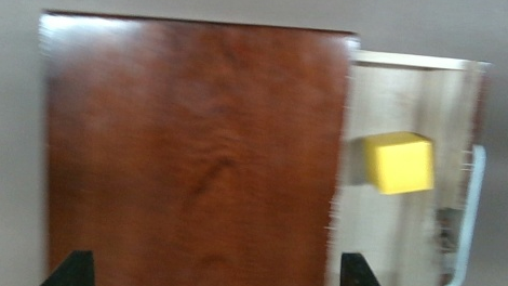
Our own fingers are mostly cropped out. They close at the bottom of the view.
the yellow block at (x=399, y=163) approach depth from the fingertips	23.8 centimeters
